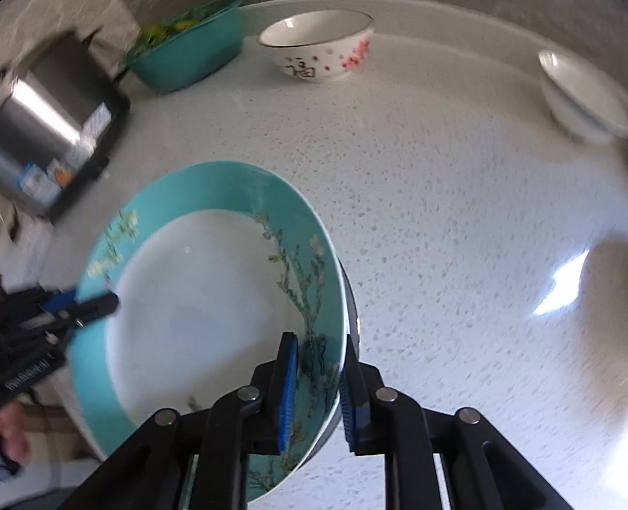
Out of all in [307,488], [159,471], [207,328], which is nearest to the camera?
[159,471]

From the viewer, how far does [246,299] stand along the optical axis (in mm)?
170

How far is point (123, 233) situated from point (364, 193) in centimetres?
19.4

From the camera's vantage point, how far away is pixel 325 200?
0.18 m

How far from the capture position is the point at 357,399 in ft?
0.22

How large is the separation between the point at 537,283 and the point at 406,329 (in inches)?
3.73

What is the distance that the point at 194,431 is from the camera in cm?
5.8

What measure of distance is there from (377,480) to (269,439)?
10.9cm

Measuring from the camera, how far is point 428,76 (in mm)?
215

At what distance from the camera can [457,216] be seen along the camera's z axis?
158 millimetres

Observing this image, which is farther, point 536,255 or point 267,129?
point 267,129

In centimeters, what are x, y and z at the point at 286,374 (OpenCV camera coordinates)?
(-0.9, 3.8, 8.2)

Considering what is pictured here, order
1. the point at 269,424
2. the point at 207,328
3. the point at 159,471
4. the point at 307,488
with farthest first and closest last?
the point at 207,328, the point at 307,488, the point at 269,424, the point at 159,471

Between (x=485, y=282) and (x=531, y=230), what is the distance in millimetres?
57

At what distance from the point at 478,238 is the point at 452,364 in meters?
0.08

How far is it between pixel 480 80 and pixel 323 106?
0.572 feet

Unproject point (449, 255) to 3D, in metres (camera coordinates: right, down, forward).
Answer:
(0.081, -0.001, 0.150)

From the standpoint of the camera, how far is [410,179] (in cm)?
17.5

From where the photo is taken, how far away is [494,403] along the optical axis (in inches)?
4.46

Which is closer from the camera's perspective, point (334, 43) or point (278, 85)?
point (334, 43)

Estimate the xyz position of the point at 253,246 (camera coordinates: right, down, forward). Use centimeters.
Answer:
(-4.0, -0.6, 17.9)

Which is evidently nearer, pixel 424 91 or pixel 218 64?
pixel 424 91

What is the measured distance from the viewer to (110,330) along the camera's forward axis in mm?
173
